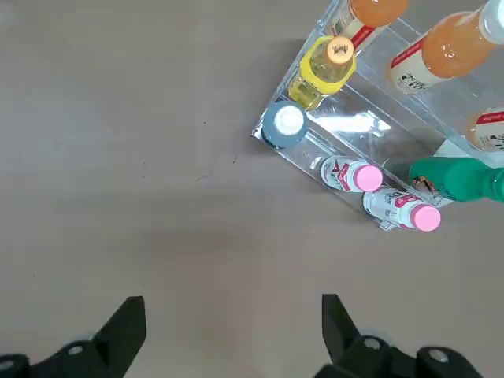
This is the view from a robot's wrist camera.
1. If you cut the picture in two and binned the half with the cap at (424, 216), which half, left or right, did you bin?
right
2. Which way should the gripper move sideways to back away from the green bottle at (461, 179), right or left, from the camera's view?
left
